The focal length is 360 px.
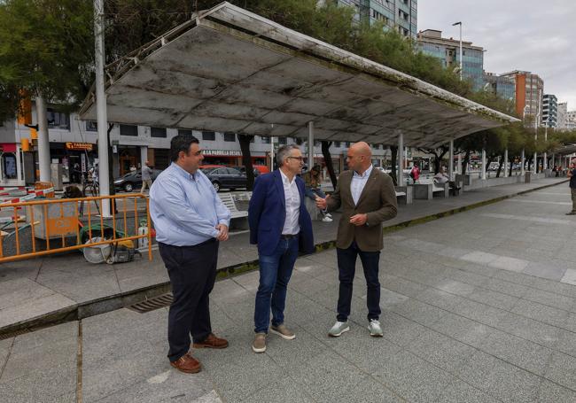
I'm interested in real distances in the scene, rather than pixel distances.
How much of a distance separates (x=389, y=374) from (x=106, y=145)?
25.0 ft

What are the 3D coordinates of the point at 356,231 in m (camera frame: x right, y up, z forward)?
(0.64, -0.28, 3.36)

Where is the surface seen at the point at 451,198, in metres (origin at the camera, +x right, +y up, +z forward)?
(7.27, 0.12, 16.08)

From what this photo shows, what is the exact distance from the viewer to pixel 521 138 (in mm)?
29031

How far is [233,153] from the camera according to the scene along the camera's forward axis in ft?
127

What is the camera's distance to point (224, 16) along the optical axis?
4.86 metres

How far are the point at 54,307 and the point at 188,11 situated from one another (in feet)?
22.5

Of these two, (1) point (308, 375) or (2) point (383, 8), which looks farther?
(2) point (383, 8)

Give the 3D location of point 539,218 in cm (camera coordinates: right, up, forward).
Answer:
(754, -51, 1085)

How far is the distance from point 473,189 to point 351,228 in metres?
21.0

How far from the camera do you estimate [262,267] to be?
320 cm

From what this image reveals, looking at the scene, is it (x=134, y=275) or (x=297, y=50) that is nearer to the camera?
(x=134, y=275)

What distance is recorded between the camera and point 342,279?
137 inches

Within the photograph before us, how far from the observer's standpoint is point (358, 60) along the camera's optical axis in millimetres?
7027

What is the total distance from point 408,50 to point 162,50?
46.8ft

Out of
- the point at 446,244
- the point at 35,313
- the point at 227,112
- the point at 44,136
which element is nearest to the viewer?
the point at 35,313

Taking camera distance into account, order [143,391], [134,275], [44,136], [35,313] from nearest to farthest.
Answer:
[143,391] → [35,313] → [134,275] → [44,136]

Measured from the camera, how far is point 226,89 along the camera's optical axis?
24.8ft

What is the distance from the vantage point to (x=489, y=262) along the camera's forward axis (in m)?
5.98

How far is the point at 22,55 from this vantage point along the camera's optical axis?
24.0 feet

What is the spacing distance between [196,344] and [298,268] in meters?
2.71

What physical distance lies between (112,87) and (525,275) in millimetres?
7569

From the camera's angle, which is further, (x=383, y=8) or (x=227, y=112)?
(x=383, y=8)
